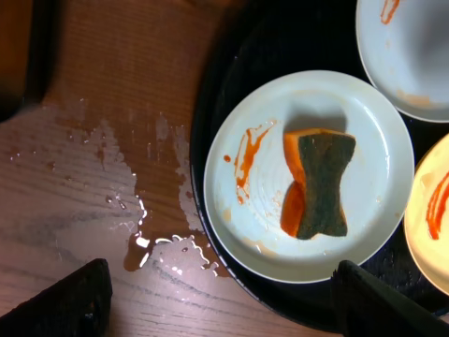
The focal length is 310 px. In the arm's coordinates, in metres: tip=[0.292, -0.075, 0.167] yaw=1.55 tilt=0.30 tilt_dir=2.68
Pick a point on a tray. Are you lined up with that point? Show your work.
Tray: at (287, 36)
Spot straight below the gripper: (195, 172)
Error right in the image ~ 0.077 m
Error up in the image ~ 0.114 m
Image right, in the arm's axes = (cos(yaw), sin(yaw)) = (cos(1.55), sin(1.55)) = (0.021, 1.000)
Image up, in the arm's axes = (-sin(yaw), cos(yaw)) = (-1.000, 0.021)
Move = error right * image right + error up * image up = 0.077 * (0.021, 1.000) + 0.114 * (-1.000, 0.021) = (-0.112, 0.079) m
Target = tip + move = (0.292, -0.075) + (-0.112, 0.079) = (0.180, 0.004) m
Length of the move = sqrt((-0.112)**2 + 0.079**2) = 0.137 m
Lined up (within 0.02 m)? 0.137 >= 0.02, so no
